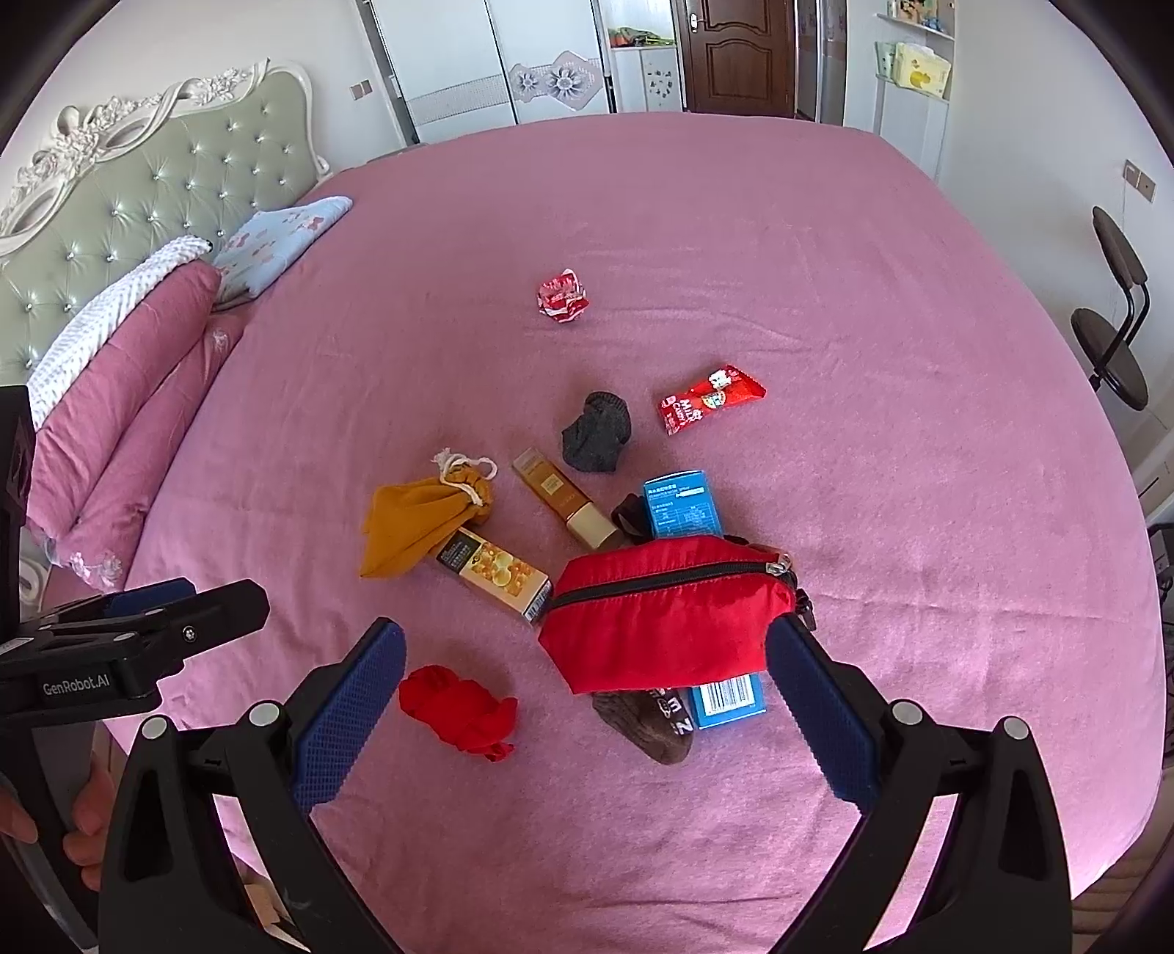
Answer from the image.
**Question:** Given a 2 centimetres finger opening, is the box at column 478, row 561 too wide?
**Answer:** Yes.

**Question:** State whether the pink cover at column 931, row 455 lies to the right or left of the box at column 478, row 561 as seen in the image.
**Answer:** right

